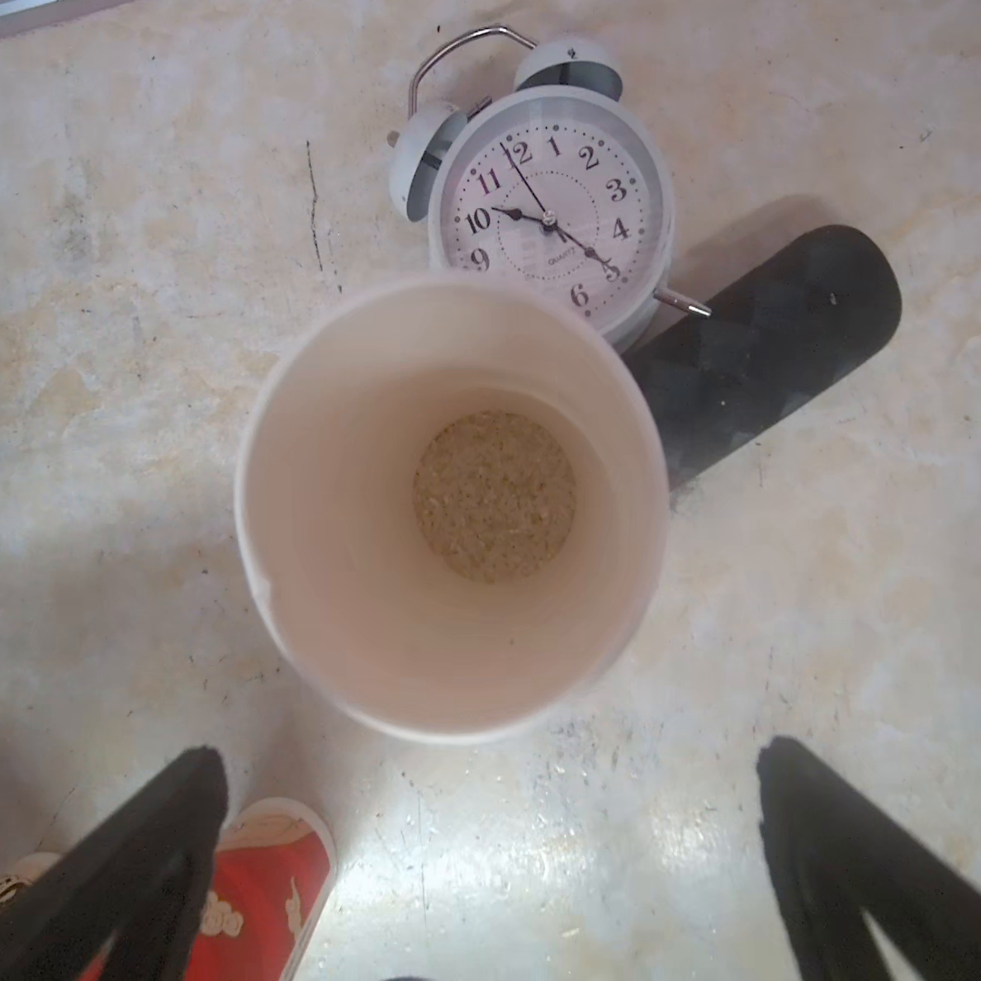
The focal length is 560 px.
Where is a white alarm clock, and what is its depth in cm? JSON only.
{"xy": [537, 181], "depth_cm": 23.8}
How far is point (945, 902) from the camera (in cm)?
6.4
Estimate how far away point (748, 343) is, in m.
0.240
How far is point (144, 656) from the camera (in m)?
0.297
